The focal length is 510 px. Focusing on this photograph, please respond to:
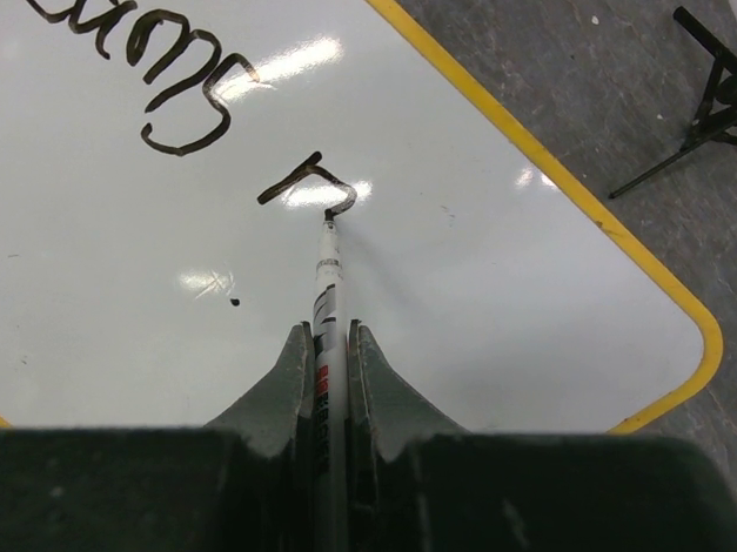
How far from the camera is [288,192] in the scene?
0.18m

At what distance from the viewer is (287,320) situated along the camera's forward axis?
204 mm

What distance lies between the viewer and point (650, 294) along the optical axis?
0.602 feet

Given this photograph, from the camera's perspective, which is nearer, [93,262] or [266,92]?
[266,92]

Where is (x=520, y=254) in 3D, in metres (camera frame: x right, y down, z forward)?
(0.052, -0.008, 0.179)

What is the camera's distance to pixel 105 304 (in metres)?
0.22

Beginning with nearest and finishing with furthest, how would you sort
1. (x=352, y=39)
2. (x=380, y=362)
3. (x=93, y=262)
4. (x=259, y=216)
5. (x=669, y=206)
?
(x=380, y=362) → (x=352, y=39) → (x=259, y=216) → (x=93, y=262) → (x=669, y=206)

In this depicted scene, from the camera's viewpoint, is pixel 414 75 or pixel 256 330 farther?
pixel 256 330

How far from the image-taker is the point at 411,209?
179 millimetres

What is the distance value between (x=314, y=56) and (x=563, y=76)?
1.060 feet

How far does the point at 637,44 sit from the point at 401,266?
390 millimetres

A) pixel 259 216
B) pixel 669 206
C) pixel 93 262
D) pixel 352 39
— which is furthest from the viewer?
pixel 669 206

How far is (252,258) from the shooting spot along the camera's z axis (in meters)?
0.20

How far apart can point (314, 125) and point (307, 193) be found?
0.079 ft

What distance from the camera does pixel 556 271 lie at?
7.11 inches

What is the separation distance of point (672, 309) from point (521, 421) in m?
0.07

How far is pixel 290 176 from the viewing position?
0.18 meters

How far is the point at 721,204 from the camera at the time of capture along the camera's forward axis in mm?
453

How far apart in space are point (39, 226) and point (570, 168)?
14.53 inches

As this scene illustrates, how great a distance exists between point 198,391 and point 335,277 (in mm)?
111

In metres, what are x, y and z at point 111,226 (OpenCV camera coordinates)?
(-0.105, -0.020, 0.202)

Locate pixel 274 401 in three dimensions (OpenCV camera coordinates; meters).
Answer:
(-0.016, 0.022, 0.087)

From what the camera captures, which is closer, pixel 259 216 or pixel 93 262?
pixel 259 216
